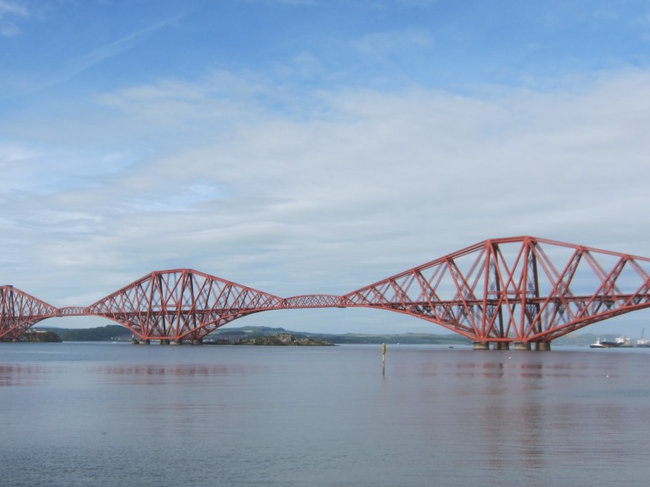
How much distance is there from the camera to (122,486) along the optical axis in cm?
1541

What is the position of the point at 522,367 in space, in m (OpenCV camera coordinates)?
(18.13, 11.44, 71.66)

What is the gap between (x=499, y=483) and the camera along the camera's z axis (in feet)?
53.3

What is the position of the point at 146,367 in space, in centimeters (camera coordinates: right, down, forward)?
(-1589, 1106, 6816)

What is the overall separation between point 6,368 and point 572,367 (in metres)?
51.6

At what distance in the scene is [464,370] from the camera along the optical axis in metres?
66.4

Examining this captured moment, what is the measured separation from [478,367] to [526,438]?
50.3m

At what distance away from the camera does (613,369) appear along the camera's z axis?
72363 millimetres

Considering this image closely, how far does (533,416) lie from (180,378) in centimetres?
2888

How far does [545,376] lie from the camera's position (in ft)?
189

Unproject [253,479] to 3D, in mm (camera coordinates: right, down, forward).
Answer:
(-1518, 5031, 16277)

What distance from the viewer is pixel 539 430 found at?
2489 centimetres

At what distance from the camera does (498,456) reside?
19574mm

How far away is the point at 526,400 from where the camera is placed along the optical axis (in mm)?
36217

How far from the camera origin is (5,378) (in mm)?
50971
